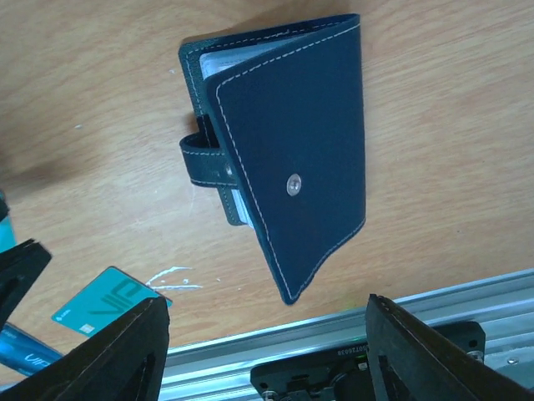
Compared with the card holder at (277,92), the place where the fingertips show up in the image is lower.
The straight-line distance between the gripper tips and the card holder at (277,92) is 7.4cm.
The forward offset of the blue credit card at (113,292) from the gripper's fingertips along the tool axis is 11.0cm.
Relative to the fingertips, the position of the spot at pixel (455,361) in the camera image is lower.
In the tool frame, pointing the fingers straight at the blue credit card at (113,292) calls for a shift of 11.0cm to the left and 9.2cm down.
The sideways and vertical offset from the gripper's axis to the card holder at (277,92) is 0.3cm to the right and 5.5cm up.
